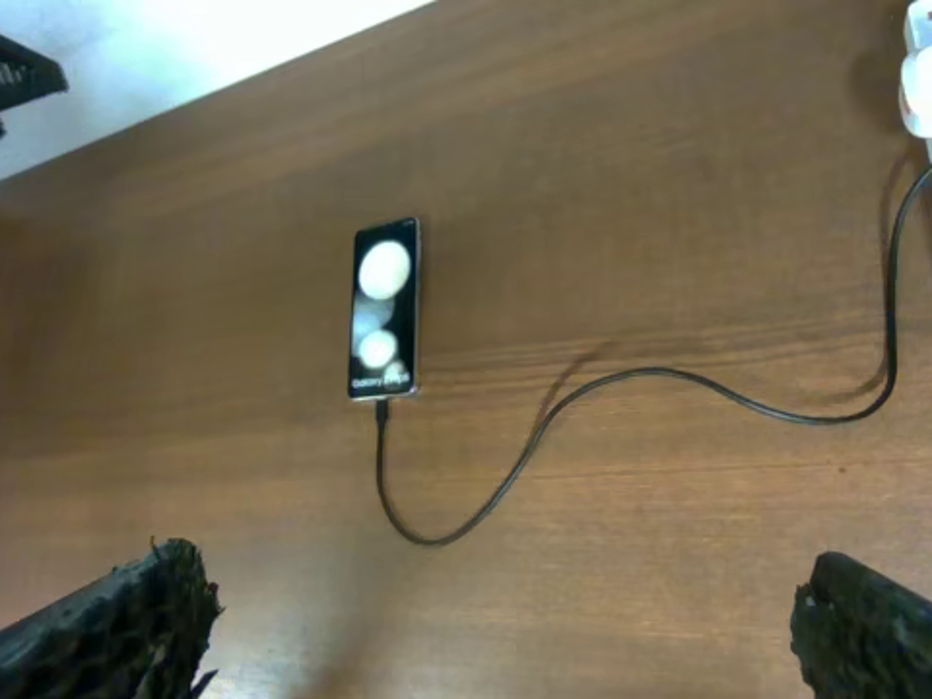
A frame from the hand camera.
> How far away from the viewer does the phone sit?
Close to 58.8 centimetres.
> Estimate the physical length of the phone from the picture.
Looks like 16.8 centimetres.
